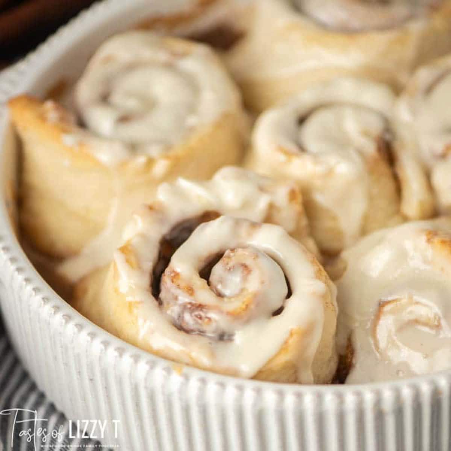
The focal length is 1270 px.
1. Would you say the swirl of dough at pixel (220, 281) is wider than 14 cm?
no
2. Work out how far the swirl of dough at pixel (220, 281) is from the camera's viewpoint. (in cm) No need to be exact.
about 38 cm
